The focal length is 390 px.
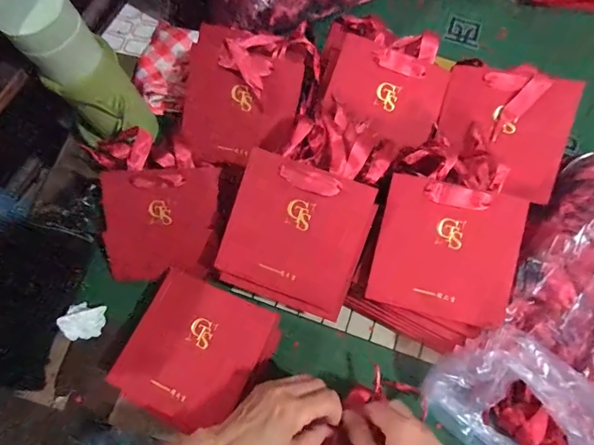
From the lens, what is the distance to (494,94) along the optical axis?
0.44 m

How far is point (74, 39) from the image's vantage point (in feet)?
1.29

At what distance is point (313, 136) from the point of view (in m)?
0.45

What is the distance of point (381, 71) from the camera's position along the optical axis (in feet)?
1.50

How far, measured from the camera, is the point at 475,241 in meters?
0.40

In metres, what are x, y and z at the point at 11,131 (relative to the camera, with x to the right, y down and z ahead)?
(-0.317, -0.101, 0.428)

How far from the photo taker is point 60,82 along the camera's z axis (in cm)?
39.6

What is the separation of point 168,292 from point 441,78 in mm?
404

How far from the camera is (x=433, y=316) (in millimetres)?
397

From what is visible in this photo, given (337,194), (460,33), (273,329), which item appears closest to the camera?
(337,194)

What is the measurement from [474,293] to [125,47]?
2.011 ft

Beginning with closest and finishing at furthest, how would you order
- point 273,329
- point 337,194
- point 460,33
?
point 337,194, point 273,329, point 460,33

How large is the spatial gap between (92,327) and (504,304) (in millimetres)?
463

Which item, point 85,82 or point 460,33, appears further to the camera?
point 460,33

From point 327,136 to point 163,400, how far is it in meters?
0.34

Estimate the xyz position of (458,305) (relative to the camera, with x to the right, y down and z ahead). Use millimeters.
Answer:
(164, 84, 392)

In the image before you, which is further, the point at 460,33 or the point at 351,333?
the point at 460,33

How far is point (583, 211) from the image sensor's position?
42.0cm

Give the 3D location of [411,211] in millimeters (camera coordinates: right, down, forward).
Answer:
(122, -12, 412)

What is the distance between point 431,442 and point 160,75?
1.838 feet

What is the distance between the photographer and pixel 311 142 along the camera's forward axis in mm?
450

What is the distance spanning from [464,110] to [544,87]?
0.271 ft

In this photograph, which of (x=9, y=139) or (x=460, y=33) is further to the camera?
(x=460, y=33)
